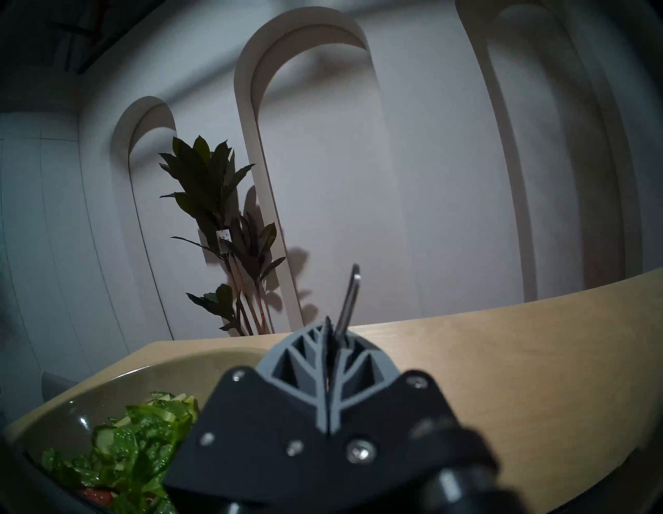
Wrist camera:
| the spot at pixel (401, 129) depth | 1190 millimeters |
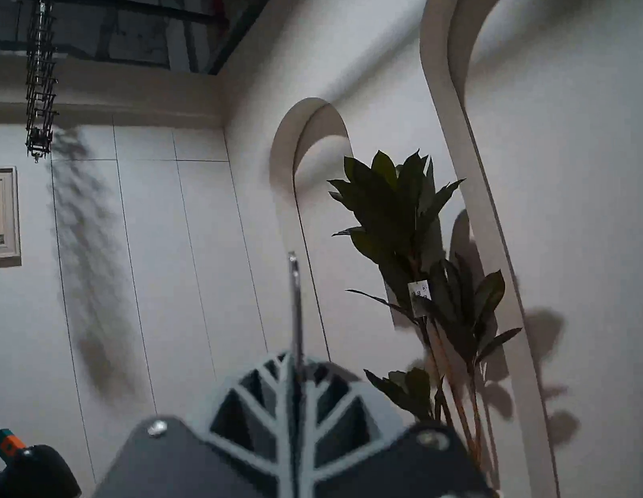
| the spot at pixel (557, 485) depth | 1363 millimeters |
